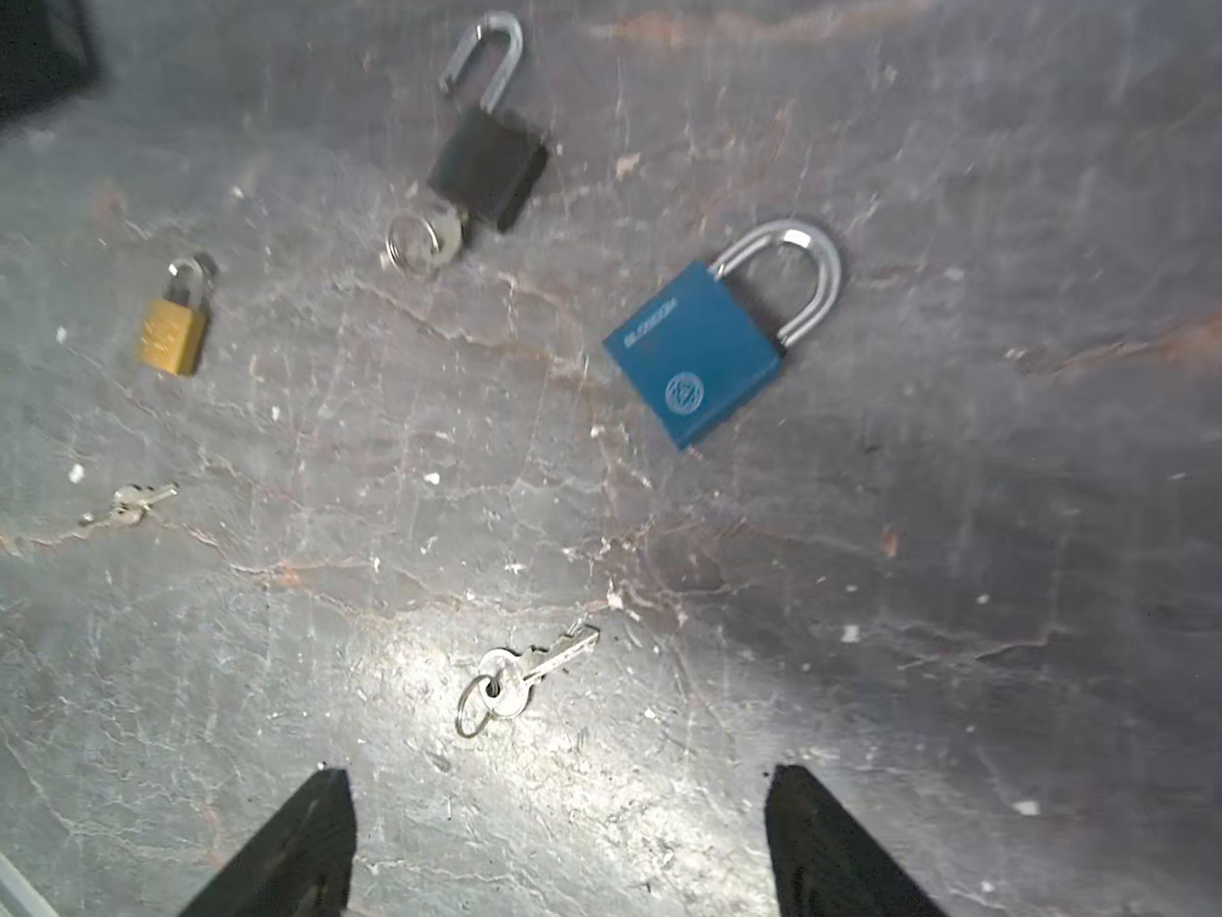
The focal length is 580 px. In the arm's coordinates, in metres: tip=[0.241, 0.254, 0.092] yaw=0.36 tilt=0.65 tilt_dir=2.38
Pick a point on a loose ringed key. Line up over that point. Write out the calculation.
Loose ringed key: pixel (518, 680)
Going straight down, the gripper lands at: (643, 692)
Gap right in the picture ≈ -0.038 m
Gap up in the picture ≈ 0.001 m
Picture right, in the arm's axes = (cos(yaw), sin(yaw)) = (cos(0.36), sin(0.36)) = (0.936, 0.352)
Picture up, in the arm's axes = (-sin(yaw), cos(yaw)) = (-0.352, 0.936)
Move = gap right × picture right + gap up × picture up = -0.038 × (0.936, 0.352) + 0.001 × (-0.352, 0.936) = (-0.036, -0.012) m
Goal = tip + move = (0.241, 0.254) + (-0.036, -0.012) = (0.205, 0.242) m
Length of the move = √((-0.036)² + (-0.012)²) = 0.038 m
Lined up before the move (within 0.02 m)? 0.038 ≥ 0.02, so no
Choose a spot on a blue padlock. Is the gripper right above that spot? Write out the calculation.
Blue padlock: pixel (698, 359)
Going straight down, the gripper lands at: (643, 692)
Gap right in the picture ≈ 0.020 m
Gap up in the picture ≈ 0.088 m
Picture right, in the arm's axes = (cos(yaw), sin(yaw)) = (cos(0.36), sin(0.36)) = (0.936, 0.352)
Picture up, in the arm's axes = (-sin(yaw), cos(yaw)) = (-0.352, 0.936)
Move = gap right × picture right + gap up × picture up = 0.020 × (0.936, 0.352) + 0.088 × (-0.352, 0.936) = (-0.012, 0.089) m
Goal = tip + move = (0.241, 0.254) + (-0.012, 0.089) = (0.229, 0.343) m
Length of the move = √((-0.012)² + 0.089²) = 0.090 m
Lined up (within 0.02 m)? 0.090 ≥ 0.02, so no
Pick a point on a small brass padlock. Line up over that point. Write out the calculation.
Small brass padlock: pixel (172, 333)
Going straight down, the gripper lands at: (643, 692)
Gap right in the picture ≈ -0.178 m
Gap up in the picture ≈ 0.118 m
Picture right, in the arm's axes = (cos(yaw), sin(yaw)) = (cos(0.36), sin(0.36)) = (0.936, 0.352)
Picture up, in the arm's axes = (-sin(yaw), cos(yaw)) = (-0.352, 0.936)
Move = gap right × picture right + gap up × picture up = -0.178 × (0.936, 0.352) + 0.118 × (-0.352, 0.936) = (-0.208, 0.048) m
Goal = tip + move = (0.241, 0.254) + (-0.208, 0.048) = (0.033, 0.302) m
Length of the move = √((-0.208)² + 0.048²) = 0.213 m
Lined up before the move (within 0.02 m)? 0.213 ≥ 0.02, so no
